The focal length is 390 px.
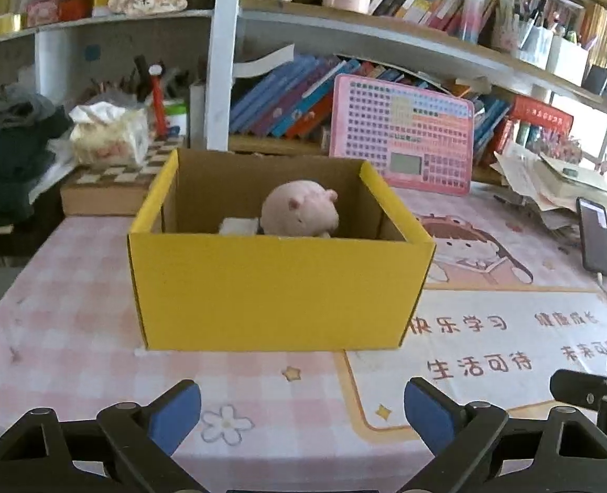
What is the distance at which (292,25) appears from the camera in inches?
33.47

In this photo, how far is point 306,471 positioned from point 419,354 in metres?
0.166

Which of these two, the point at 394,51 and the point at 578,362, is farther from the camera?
the point at 394,51

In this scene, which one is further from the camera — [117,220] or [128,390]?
[117,220]

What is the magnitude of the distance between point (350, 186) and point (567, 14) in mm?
783

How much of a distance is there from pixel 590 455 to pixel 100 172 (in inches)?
24.90

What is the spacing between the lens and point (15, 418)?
0.228 meters

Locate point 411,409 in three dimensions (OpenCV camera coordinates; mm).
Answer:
(38, 56, 124)

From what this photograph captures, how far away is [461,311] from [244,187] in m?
0.298

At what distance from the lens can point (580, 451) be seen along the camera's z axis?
2.57 inches

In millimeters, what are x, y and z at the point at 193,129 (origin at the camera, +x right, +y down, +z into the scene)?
(-225, -246, 768)

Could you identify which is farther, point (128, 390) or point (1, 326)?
point (1, 326)

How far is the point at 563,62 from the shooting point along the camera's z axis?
662mm

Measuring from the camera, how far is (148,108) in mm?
706

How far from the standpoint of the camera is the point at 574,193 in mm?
649

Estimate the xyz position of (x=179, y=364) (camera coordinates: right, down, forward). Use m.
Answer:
(-0.106, 0.099, 0.310)

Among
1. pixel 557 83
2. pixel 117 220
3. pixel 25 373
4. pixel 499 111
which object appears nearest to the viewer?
pixel 25 373

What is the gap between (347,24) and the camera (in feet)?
2.256

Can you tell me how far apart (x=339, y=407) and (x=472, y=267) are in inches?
12.89

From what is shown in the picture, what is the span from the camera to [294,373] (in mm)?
320

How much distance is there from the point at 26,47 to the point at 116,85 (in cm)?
36.1

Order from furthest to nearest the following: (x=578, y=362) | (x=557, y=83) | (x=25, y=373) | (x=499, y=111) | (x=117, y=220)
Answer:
(x=499, y=111) > (x=557, y=83) > (x=117, y=220) > (x=578, y=362) > (x=25, y=373)

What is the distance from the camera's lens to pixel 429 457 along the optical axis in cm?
26.4
